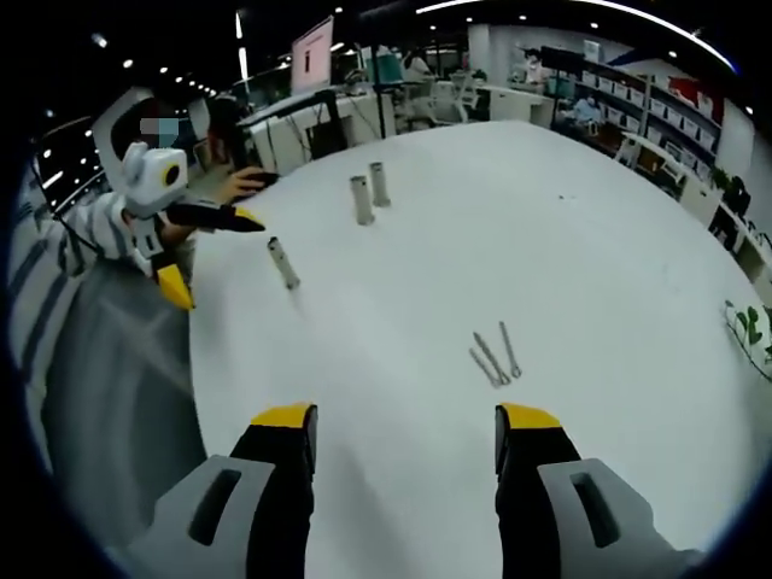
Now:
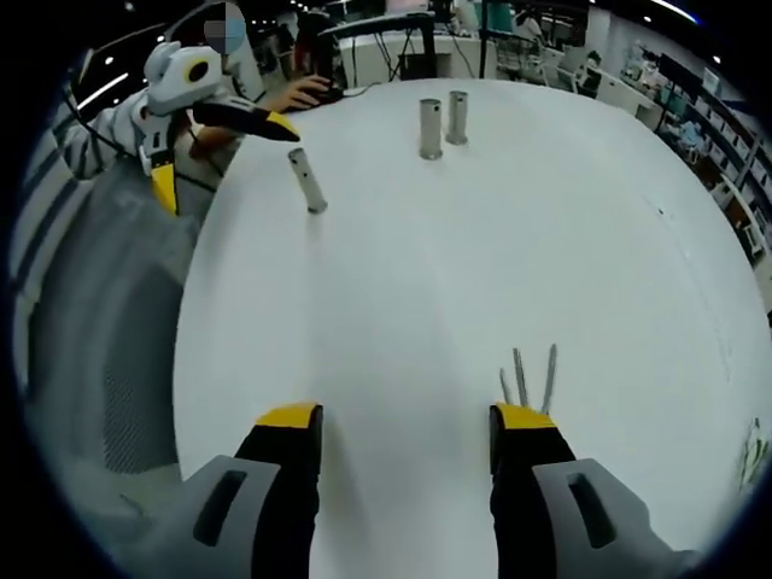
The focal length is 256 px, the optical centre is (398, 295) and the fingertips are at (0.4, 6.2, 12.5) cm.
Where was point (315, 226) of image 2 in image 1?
[295, 299]
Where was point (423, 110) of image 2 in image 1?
[354, 187]
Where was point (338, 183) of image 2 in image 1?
[303, 259]
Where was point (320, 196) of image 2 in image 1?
[293, 274]
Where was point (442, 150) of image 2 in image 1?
[373, 214]
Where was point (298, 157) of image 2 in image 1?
[274, 244]
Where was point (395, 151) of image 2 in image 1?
[336, 222]
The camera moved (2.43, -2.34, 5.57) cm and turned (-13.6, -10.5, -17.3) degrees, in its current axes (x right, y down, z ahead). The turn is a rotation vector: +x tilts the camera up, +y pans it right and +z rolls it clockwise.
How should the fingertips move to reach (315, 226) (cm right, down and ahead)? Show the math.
In image 1: (295, 299)
Lens distortion: small
With the camera's turn undone = (295, 299) rotated by (13.6, 10.5, 17.3) degrees = (356, 216)
Shift in x = 356 − 315 = 41 px
Pixels from centre = 356 − 398 = -42 px
Depth = (focal length × move right − pixels from centre × move ahead) ÷ shift = (256 × 2.43 − (-42) × 5.57) ÷ 41 = (622.08 − (-233.94)) ÷ 41 = 856.02 ÷ 41 = 20.9 cm
Right of the camera ≈ -7.2 cm
Down from the camera ≈ -6.0 cm
Offset = (right, down, depth) − fingertips = (-7.2, -6.0, 20.9) − (0.4, 6.2, 12.5) = (-7.6, -12.2, 8.4) cm
Would the fingertips close on that exact spot? no
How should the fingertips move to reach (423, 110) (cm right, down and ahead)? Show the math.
In image 1: (354, 187)
Lens distortion: too large to triangulate
Depth ≈ 19.3 cm
Right of the camera ≈ 2.4 cm
Down from the camera ≈ -17.3 cm
Offset = (right, down, depth) − fingertips = (2.4, -17.3, 19.3) − (0.4, 6.2, 12.5) = (2.0, -23.5, 6.8) cm
Would the fingertips close on that exact spot? no
